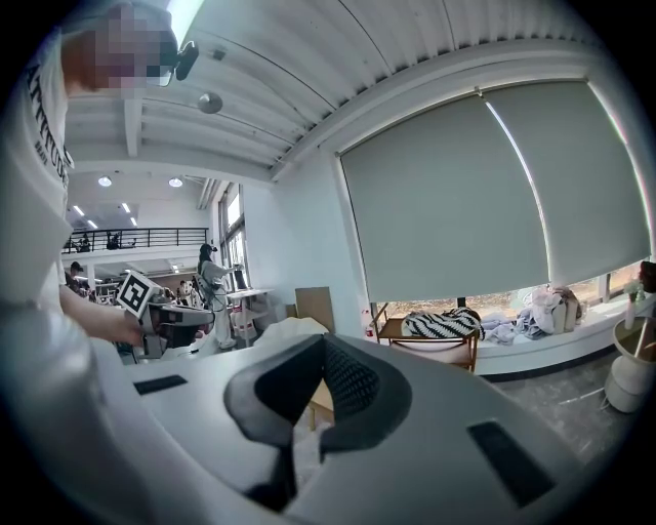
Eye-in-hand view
Input: The spot at (287,139) — depth (m)?
Output: about 1.70 m
Input: Of the two, the spot at (221,226) and the spot at (286,245), which one is farther back?
Output: the spot at (221,226)
Input: Depth to the spot at (427,166), please. Measure in m.
Output: about 1.14 m
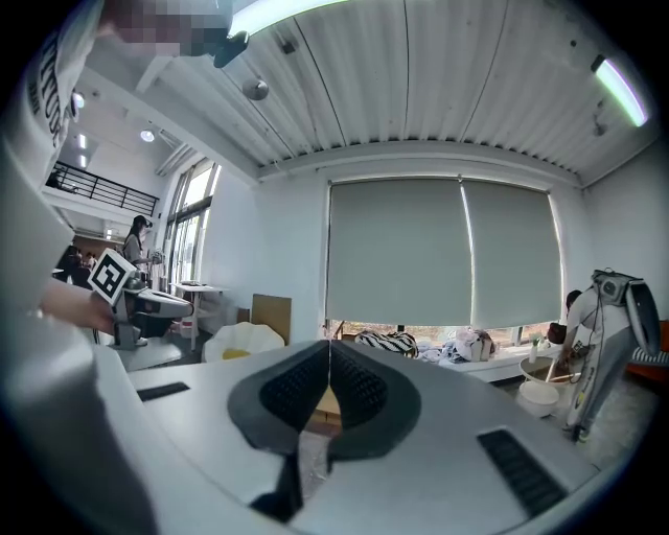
Input: The spot at (198,172) — depth (m)?
Output: about 3.65 m
Input: Of the two, the spot at (203,270) and the spot at (248,266), which one is farther back?
Output: the spot at (203,270)
Input: Depth to the spot at (301,304), please. Measure in m.
Output: about 1.80 m
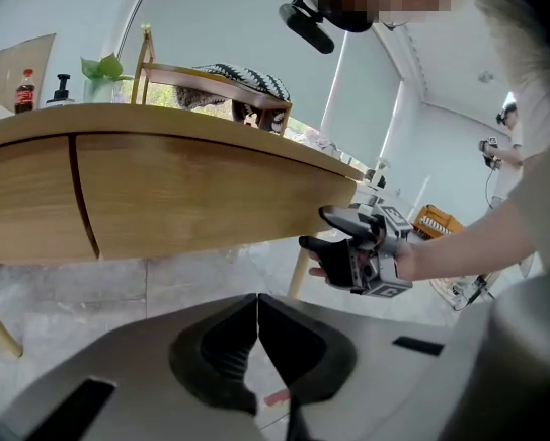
Input: The spot at (356,94) — depth (m)?
Output: about 1.38 m
Input: Of the two, the spot at (337,136) and the spot at (379,253), which one is farther back?
Output: the spot at (337,136)
Input: Depth to the spot at (368,143), please. Measure in m.
Output: about 1.95 m
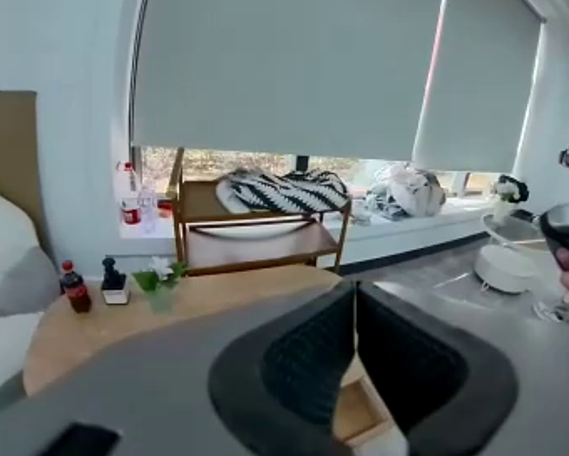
Input: The spot at (308,17) — depth (m)?
Output: about 1.01 m
Input: Of the two, the spot at (409,59) and the spot at (442,274), which one is farther back?
Output: the spot at (442,274)
Input: Depth to the spot at (538,10), please. Measure in m.
Output: about 1.09 m
